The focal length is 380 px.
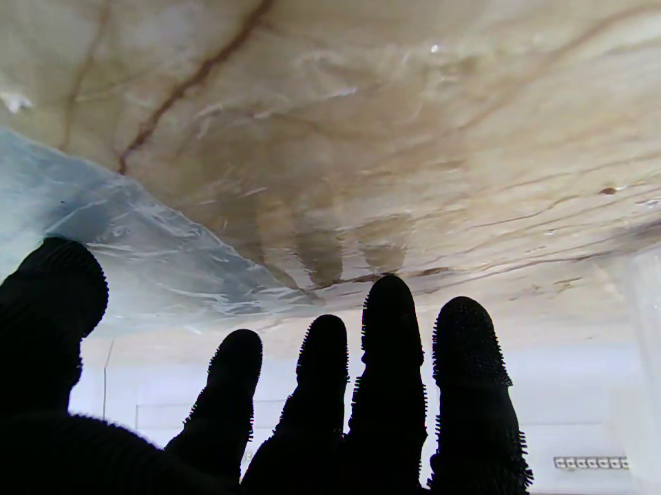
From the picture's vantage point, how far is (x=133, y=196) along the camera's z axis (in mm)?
75

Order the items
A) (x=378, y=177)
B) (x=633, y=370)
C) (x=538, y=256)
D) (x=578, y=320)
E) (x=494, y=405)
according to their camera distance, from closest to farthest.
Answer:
1. (x=378, y=177)
2. (x=494, y=405)
3. (x=538, y=256)
4. (x=578, y=320)
5. (x=633, y=370)

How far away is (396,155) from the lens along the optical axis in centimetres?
7.2

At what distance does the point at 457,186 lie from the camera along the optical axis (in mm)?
83

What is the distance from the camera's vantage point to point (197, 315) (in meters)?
0.18

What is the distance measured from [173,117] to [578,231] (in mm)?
106

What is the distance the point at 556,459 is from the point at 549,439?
1.5 cm

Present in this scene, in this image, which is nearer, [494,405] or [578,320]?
[494,405]

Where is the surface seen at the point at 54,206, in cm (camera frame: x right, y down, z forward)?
(-6.1, -0.9, 7.7)

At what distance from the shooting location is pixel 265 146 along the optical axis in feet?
0.22

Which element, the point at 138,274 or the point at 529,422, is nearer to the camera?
the point at 138,274

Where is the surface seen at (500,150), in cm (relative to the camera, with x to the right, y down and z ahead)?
(3.0, -1.7, 7.3)

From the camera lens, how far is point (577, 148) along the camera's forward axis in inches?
2.90

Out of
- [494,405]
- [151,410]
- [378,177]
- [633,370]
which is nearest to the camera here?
[378,177]

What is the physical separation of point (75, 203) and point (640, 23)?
98 millimetres

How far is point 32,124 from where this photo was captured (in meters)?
0.06

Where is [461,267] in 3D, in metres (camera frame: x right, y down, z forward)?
(0.044, 0.007, 0.134)

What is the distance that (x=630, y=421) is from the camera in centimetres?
31.1

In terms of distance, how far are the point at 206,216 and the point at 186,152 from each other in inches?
0.94

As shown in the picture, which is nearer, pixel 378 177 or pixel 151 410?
pixel 378 177

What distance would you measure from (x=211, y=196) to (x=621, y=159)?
81 mm

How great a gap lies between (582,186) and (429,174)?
0.04 metres

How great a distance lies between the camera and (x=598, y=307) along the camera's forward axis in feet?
0.67
